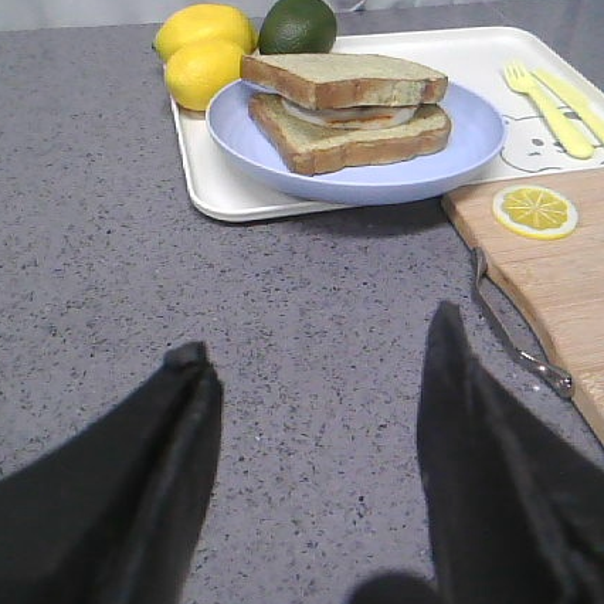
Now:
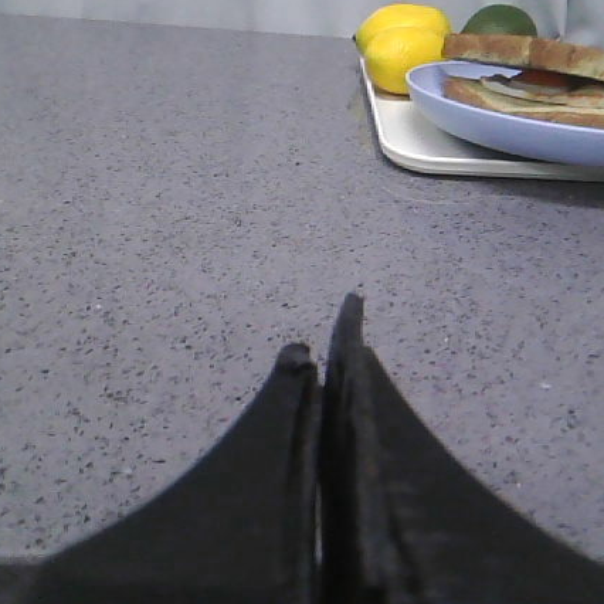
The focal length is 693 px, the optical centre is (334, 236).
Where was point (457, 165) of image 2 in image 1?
[265, 212]
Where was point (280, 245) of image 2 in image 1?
[98, 354]
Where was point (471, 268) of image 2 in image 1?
[280, 342]
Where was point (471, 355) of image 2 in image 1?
[279, 453]
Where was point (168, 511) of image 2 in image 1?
on the gripper
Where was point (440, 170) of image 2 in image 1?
[250, 218]
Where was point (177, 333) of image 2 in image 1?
hidden
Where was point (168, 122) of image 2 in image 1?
out of view
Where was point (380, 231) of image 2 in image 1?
[195, 312]
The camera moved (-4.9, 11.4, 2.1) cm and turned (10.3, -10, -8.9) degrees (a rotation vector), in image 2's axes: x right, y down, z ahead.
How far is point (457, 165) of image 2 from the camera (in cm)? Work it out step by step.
Match in image 1: (265, 212)
Lens distortion: small
With the camera's turn undone = (265, 212) rotated by (-10.3, 10, 8.9) degrees = (381, 336)
Parallax in y = 336 - 165 = 171 px
Pixels from centre = 336 - 236 = 100 px
Depth = (focal length · move down - pixels from centre · move ahead) / parallax = (693 · 11.4 - 100 · 2.1) / 171 = (7900.2 - 210) / 171 = 7690.2 / 171 = 45.0 cm
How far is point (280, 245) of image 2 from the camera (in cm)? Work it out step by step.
Match in image 1: (98, 354)
Lens distortion: small
With the camera's turn undone = (98, 354) rotated by (-10.3, 10, 8.9) degrees = (195, 449)
Parallax in y = 449 - 245 = 204 px
Pixels from centre = 449 - 236 = 213 px
Depth = (focal length · move down - pixels from centre · move ahead) / parallax = (693 · 11.4 - 213 · 2.1) / 204 = (7900.2 - 447.3) / 204 = 7452.9 / 204 = 36.5 cm
